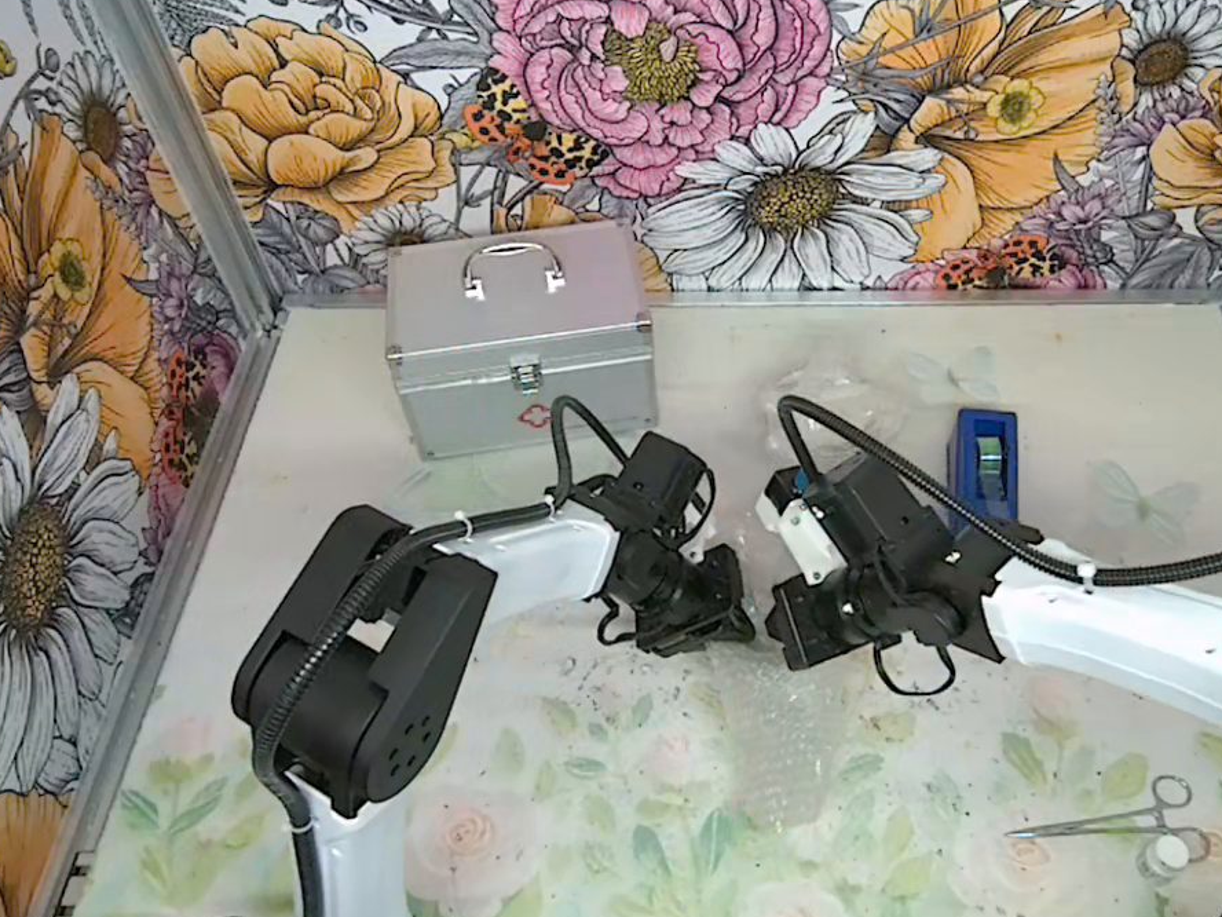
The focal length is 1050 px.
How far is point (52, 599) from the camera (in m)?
0.89
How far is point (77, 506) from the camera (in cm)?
92.0
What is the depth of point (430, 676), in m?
0.52
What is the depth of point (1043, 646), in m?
0.60
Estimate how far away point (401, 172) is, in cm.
114.6
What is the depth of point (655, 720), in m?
0.91
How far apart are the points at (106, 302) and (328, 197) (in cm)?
27.0
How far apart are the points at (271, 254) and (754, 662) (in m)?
0.77
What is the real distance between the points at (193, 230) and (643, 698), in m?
0.70
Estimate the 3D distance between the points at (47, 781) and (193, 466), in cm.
35.3
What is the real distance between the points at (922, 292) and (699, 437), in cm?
36.4
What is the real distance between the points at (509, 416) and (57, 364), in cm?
38.8
